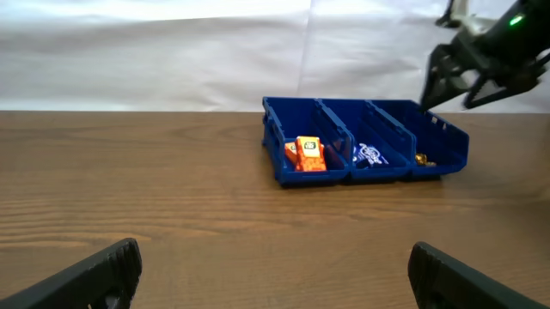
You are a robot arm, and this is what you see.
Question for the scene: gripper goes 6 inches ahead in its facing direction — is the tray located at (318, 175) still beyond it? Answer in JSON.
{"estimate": true}
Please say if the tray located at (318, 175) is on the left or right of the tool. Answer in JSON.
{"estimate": "right"}
